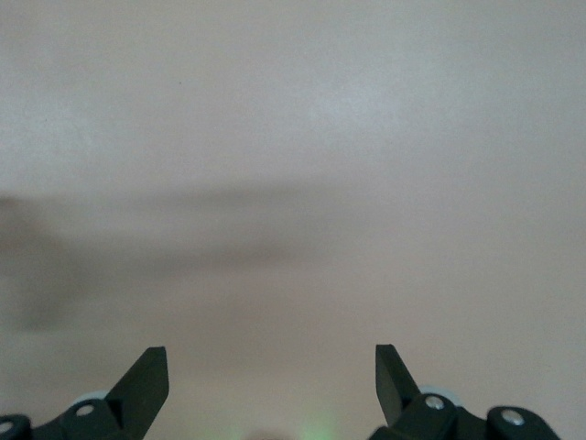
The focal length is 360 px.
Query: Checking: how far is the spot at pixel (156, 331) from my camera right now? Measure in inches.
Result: About 25.9 inches from the camera.
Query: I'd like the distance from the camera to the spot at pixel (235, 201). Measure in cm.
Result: The camera is 60.0 centimeters from the spot at pixel (235, 201).
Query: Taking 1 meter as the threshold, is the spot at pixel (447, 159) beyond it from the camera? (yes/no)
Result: no
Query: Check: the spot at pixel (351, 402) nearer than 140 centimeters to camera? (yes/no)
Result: yes
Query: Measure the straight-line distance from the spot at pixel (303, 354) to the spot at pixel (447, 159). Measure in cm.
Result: The distance is about 42.7 centimeters.
